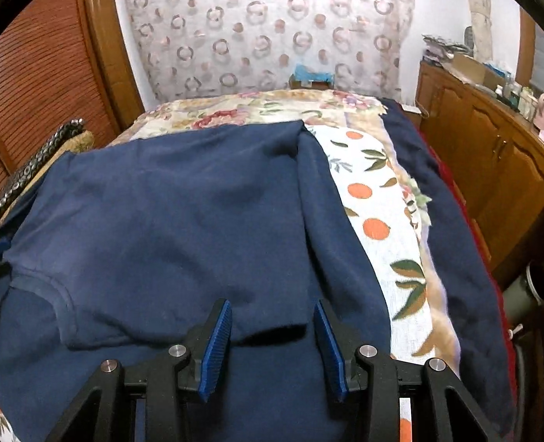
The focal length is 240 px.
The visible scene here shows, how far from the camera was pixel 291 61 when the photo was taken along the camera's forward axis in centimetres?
160.0

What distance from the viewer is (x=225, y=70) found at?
1.706 metres

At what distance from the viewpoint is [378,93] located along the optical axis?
1.635m

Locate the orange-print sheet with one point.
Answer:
(375, 213)

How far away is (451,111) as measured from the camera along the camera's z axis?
3.337 feet

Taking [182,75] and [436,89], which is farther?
[182,75]

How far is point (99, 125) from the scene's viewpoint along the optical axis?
982mm

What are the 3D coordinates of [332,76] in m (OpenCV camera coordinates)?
(0.475, -1.167, 1.627)

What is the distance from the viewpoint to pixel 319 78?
165.9 centimetres

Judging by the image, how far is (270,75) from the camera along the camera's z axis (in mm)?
1711

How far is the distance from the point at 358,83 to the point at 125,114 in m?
1.706

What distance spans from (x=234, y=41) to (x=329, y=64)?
76.9 cm

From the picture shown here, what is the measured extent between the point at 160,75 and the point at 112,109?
0.963 metres

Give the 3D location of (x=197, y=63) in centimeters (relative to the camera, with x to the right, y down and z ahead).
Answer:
(-62.2, -135.4, 165.9)

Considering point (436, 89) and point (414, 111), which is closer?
point (436, 89)

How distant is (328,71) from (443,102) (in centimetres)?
91.2

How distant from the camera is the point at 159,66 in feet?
5.434
